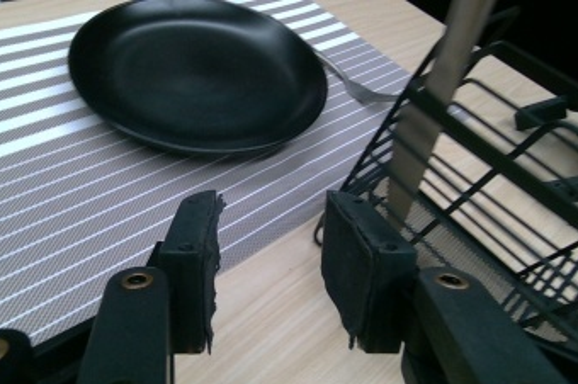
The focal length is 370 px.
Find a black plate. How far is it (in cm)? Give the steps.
Location: (194, 72)
Edges: (72, 77), (325, 77)
Span in the image = 325 - 72 = 253 px
Actual span ≈ 20.3 cm
Depth = focal length × actual span / span in the image = 370 × 20.3 / 253 = 29.7 cm
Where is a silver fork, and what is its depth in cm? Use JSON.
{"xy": [359, 92], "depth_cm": 35.5}
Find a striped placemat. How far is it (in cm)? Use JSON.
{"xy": [33, 201], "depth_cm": 23.4}
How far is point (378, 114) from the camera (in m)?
0.34
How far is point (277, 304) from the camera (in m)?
0.22
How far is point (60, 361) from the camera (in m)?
0.06
